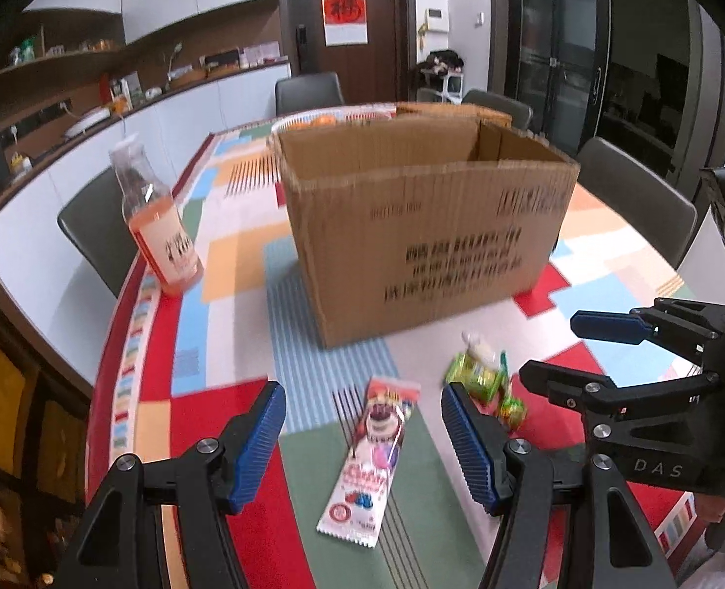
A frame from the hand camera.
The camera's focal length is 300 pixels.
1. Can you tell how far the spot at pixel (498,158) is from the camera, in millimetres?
289 millimetres
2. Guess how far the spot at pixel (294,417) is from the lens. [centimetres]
21.6 centimetres
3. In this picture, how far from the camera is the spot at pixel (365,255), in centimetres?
19.2 centimetres
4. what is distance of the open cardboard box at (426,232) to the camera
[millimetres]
192 millimetres
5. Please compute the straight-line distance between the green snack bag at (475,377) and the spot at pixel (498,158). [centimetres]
23.7 centimetres
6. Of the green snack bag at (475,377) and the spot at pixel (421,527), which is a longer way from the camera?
the green snack bag at (475,377)
